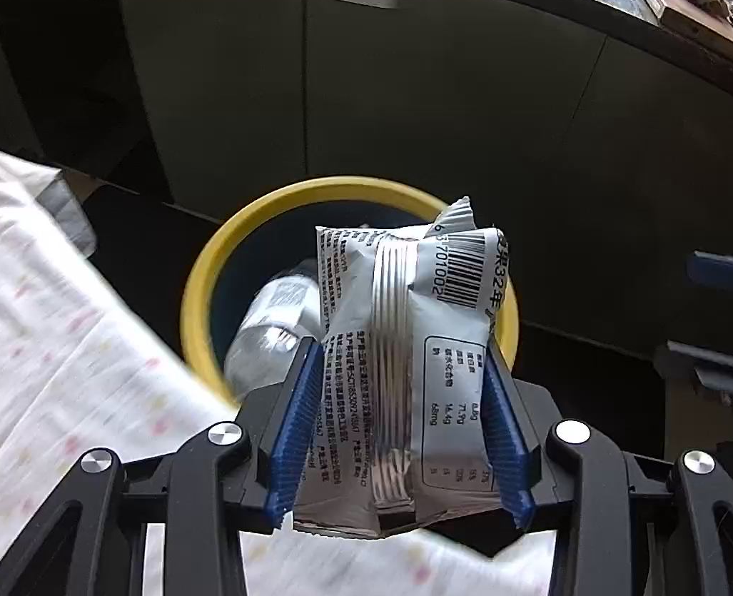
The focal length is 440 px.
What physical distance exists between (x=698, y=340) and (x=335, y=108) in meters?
0.933

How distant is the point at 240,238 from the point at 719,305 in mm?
906

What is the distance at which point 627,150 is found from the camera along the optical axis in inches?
20.60

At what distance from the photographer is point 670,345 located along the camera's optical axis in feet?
0.514

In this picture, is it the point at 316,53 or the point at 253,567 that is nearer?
the point at 253,567

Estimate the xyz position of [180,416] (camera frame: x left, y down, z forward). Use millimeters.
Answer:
(95, 62, 205)

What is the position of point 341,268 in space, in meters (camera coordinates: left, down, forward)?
(0.007, -0.008, 0.119)

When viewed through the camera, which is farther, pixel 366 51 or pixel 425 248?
pixel 366 51

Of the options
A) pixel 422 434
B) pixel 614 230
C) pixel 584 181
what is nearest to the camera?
pixel 422 434

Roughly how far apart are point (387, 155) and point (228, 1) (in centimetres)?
36.8

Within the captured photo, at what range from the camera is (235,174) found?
876 millimetres

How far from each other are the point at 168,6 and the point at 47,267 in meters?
0.575

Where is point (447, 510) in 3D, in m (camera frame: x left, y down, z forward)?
(-0.019, 0.055, 0.101)

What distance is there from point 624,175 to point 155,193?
108.6 centimetres

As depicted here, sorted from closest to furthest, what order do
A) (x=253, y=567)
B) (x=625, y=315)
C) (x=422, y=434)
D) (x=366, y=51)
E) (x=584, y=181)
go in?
(x=422, y=434) < (x=253, y=567) < (x=366, y=51) < (x=584, y=181) < (x=625, y=315)

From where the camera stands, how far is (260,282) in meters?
0.365

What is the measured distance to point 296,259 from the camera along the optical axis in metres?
0.383

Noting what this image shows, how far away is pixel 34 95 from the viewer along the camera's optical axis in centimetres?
88.2

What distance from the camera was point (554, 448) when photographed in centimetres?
7.6

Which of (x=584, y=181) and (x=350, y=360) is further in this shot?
(x=584, y=181)

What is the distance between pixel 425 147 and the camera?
0.658 metres

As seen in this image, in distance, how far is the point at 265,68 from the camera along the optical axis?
62.4cm

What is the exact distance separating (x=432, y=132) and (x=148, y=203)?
87.9 centimetres
